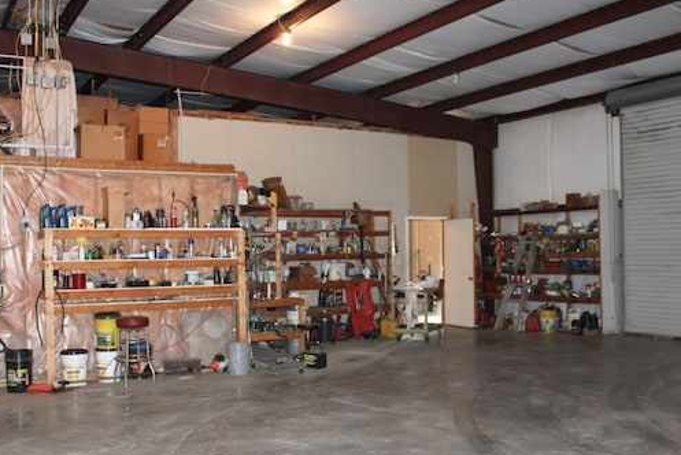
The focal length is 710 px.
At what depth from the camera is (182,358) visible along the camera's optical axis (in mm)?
8495

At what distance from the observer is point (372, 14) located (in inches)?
332

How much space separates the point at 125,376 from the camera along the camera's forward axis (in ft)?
24.7

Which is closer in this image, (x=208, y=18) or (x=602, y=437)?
(x=602, y=437)

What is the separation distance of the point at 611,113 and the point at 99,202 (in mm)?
7959

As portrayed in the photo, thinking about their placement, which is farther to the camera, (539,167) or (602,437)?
(539,167)

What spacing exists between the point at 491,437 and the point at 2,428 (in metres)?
3.86

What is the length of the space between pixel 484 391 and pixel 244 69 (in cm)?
612

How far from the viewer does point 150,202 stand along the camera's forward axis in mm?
8691

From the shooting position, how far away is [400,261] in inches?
494

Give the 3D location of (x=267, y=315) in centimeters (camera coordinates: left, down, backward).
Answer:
(100, 121, -974)

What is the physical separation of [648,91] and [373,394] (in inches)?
264

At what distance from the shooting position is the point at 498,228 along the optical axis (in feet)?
44.2

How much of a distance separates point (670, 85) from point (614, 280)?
302cm

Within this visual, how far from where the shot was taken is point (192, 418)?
5.92 metres

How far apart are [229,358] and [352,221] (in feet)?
13.5

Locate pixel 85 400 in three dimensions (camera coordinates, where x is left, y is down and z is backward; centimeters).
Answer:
(244, 166, -672)

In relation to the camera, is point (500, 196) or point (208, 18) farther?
point (500, 196)

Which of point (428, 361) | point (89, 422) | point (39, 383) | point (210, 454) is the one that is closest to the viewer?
point (210, 454)

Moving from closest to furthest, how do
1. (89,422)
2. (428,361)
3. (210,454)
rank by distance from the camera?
(210,454), (89,422), (428,361)

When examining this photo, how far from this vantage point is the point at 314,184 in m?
11.7

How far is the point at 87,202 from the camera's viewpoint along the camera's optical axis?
27.2 feet

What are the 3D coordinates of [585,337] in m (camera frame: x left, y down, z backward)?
(-3.78, 1.70, -11.10)
